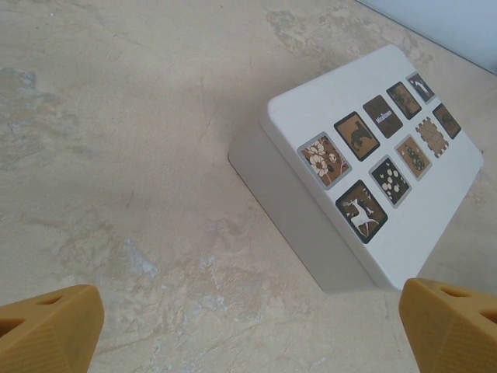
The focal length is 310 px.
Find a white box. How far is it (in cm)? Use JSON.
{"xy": [359, 240], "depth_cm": 22.1}
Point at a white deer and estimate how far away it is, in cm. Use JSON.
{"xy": [361, 219], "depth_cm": 22.8}
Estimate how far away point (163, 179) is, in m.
0.265
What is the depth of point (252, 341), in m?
0.247
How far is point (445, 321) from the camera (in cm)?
7.2
